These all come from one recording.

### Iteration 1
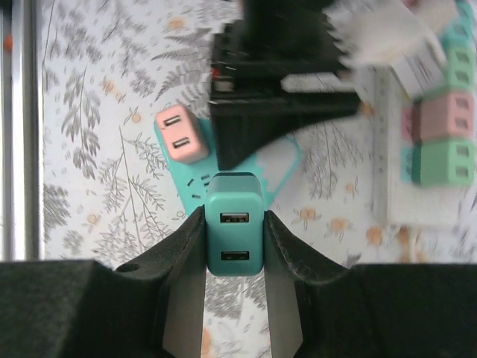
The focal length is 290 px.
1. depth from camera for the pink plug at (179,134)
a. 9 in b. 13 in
a

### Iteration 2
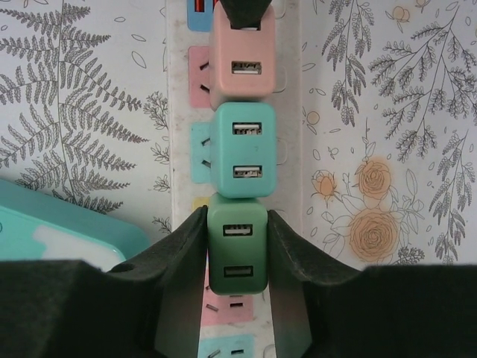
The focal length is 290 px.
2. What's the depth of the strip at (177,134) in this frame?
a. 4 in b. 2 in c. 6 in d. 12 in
c

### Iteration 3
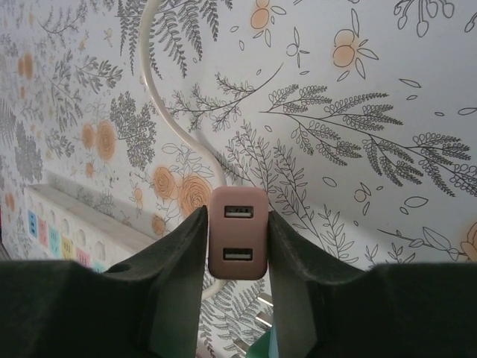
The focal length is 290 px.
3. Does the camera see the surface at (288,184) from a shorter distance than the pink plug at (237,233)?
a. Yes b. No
b
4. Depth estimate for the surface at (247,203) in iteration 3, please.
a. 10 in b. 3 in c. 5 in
c
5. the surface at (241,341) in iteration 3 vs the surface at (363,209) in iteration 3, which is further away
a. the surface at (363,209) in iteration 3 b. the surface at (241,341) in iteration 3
b
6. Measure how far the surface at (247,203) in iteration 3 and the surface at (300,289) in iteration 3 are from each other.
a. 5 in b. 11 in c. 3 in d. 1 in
c
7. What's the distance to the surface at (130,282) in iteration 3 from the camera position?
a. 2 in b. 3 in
a
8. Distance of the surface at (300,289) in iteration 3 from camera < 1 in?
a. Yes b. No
b
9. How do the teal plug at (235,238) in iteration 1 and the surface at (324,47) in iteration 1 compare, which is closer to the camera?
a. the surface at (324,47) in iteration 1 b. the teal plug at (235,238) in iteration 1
b
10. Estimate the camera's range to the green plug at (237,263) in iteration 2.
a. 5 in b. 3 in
a
